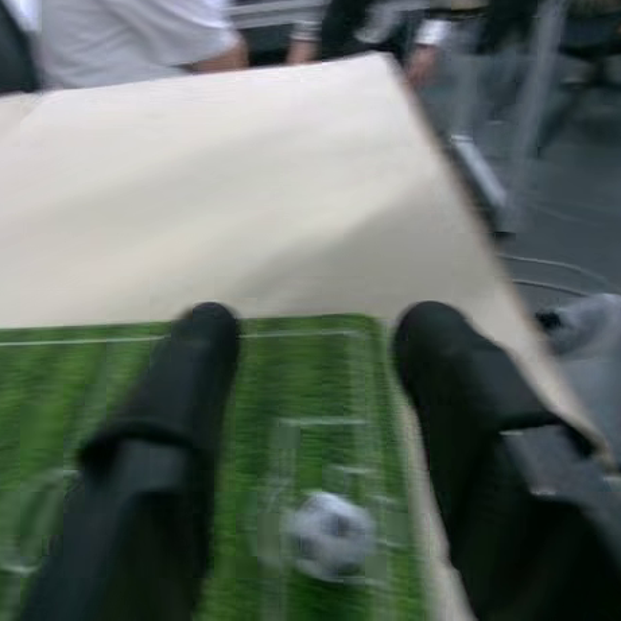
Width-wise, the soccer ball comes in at 2.5 cm.
